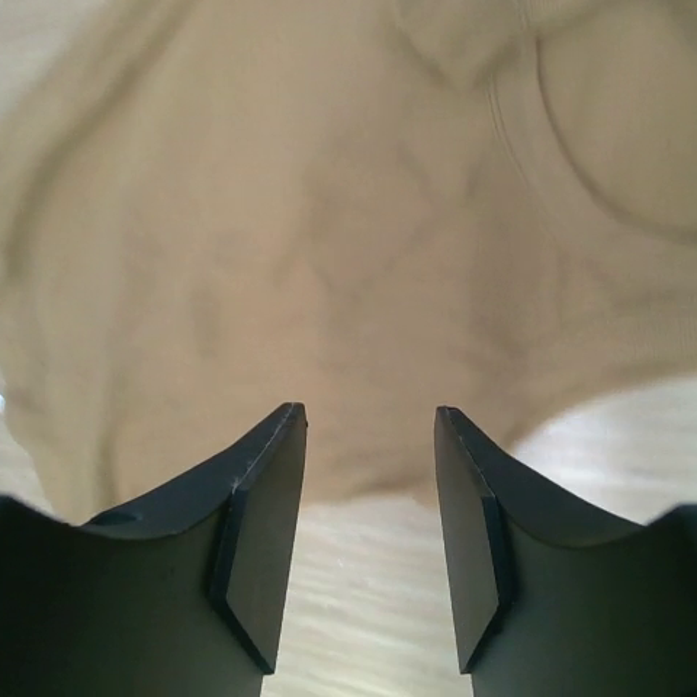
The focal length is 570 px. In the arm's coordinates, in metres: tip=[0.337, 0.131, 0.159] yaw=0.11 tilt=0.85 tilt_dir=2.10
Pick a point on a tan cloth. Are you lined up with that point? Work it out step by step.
Tan cloth: pixel (376, 211)
Where the gripper would land if it went straight down: (491, 355)
Gap right in the picture: about -0.060 m
Gap up in the picture: about 0.070 m
Picture right, in the arm's axes = (cos(yaw), sin(yaw)) = (cos(0.11), sin(0.11)) = (0.994, 0.110)
Picture up, in the arm's axes = (-sin(yaw), cos(yaw)) = (-0.110, 0.994)
Move = gap right * picture right + gap up * picture up = -0.060 * (0.994, 0.110) + 0.070 * (-0.110, 0.994) = (-0.067, 0.063) m
New position = tip + move = (0.337, 0.131) + (-0.067, 0.063) = (0.270, 0.194) m
Distance to move = sqrt((-0.067)^2 + 0.063^2) = 0.092 m
Lined up (within 0.02 m)? 0.092 >= 0.02, so no
